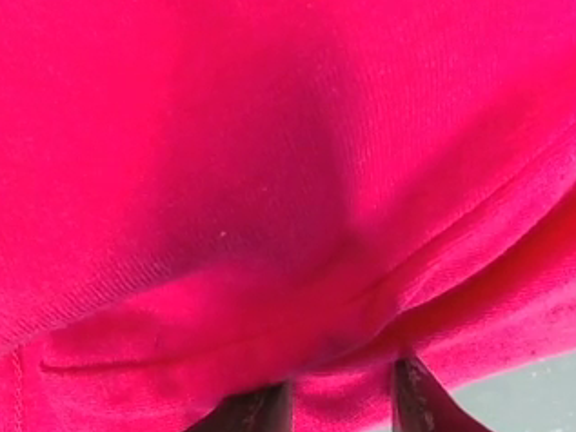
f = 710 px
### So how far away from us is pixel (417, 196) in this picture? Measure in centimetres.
10.9

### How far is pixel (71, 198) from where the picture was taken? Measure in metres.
0.102

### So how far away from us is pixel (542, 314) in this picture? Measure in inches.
5.0

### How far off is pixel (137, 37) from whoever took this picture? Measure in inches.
3.8

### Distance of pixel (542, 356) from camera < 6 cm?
no

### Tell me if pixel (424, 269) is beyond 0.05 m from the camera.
yes

